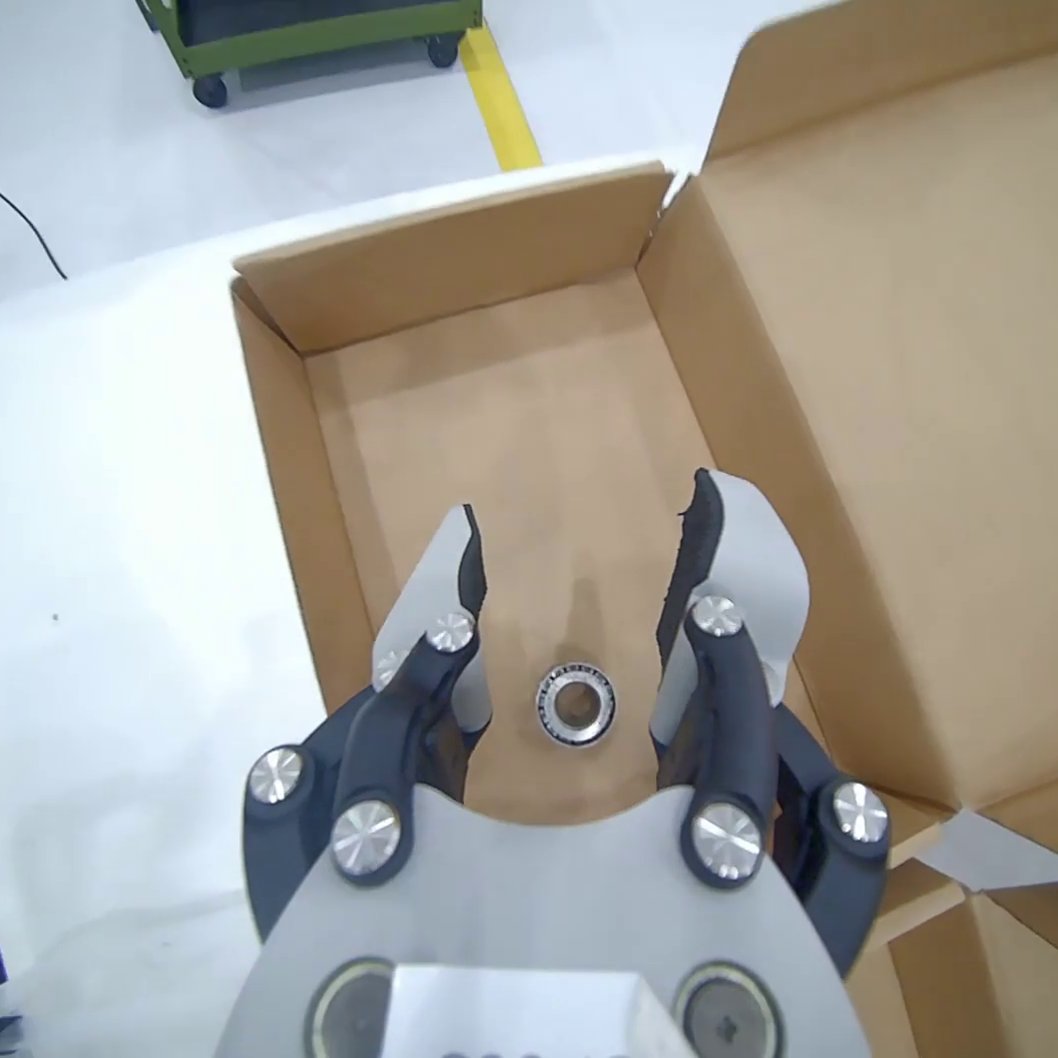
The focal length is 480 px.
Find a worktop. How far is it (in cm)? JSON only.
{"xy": [93, 451], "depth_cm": 24.4}
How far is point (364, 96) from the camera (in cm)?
99.2
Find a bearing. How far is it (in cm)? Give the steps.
Pixel: (575, 706)
Edge pixels: (575, 663), (575, 746)
Size in the image = 746 - 663 = 83 px
True size: about 3.7 cm
Depth = focal length * true size / size in the image = 480 * 3.7 / 83 = 21.4 cm
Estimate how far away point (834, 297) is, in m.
0.20
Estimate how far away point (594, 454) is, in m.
0.26
